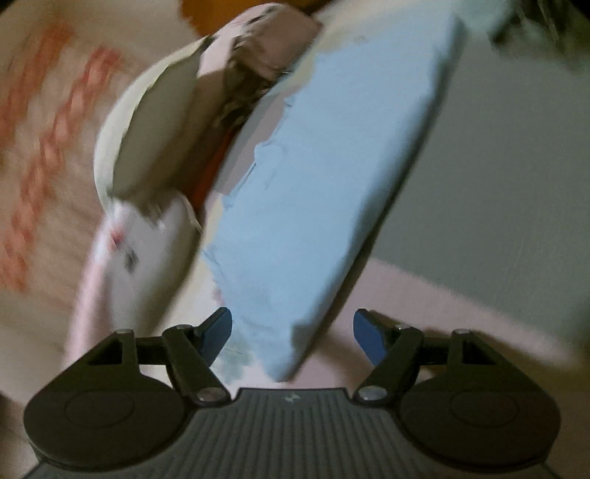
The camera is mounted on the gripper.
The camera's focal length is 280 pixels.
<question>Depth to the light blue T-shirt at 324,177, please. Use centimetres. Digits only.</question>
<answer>24</answer>
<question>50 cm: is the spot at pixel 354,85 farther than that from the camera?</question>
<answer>nope</answer>
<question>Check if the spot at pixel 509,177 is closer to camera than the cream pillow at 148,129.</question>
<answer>yep</answer>
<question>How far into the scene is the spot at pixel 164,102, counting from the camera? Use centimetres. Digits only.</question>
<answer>48</answer>
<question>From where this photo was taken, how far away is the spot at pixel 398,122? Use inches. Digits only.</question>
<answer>7</answer>
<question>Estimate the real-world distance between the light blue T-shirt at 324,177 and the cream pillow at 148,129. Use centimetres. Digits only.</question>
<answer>45</answer>
